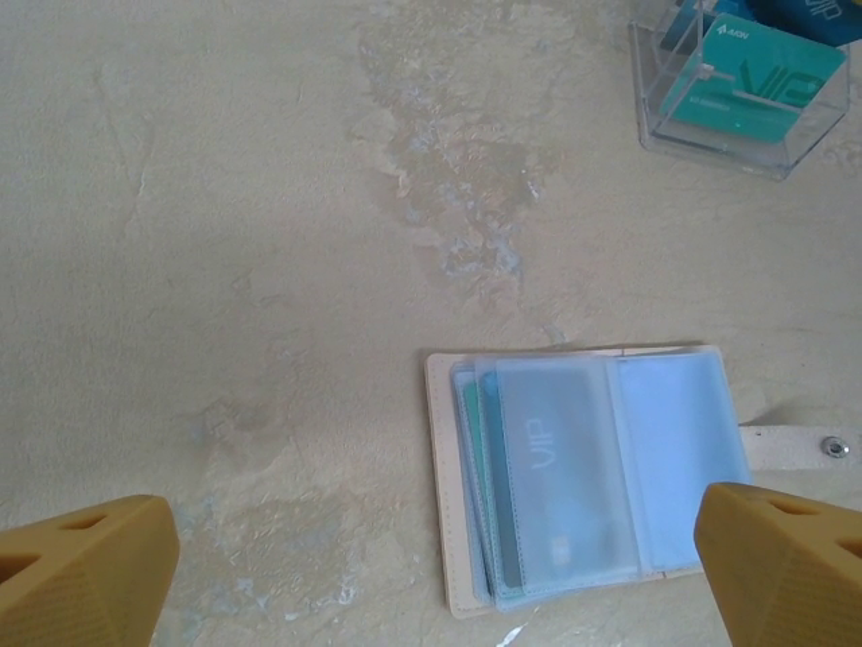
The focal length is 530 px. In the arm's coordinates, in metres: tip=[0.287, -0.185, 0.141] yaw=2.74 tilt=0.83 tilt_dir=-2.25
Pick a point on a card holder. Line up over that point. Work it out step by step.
Card holder: at (441, 458)
Going straight down, the gripper lands at: (338, 505)
Offset right in the image ~ 0.041 m
Offset up in the image ~ 0.019 m
Image right, in the arm's axes = (cos(yaw), sin(yaw)) = (cos(2.74), sin(2.74)) = (-0.920, 0.391)
Image up, in the arm's axes = (-sin(yaw), cos(yaw)) = (-0.391, -0.920)
Move = offset right * image right + offset up * image up = 0.041 * (-0.920, 0.391) + 0.019 * (-0.391, -0.920) = (-0.045, -0.001) m
Goal = tip + move = (0.287, -0.185) + (-0.045, -0.001) = (0.242, -0.186) m
Length of the move = sqrt((-0.045)**2 + (-0.001)**2) = 0.045 m
Lined up before moving (within 0.02 m)? 0.045 >= 0.02, so no
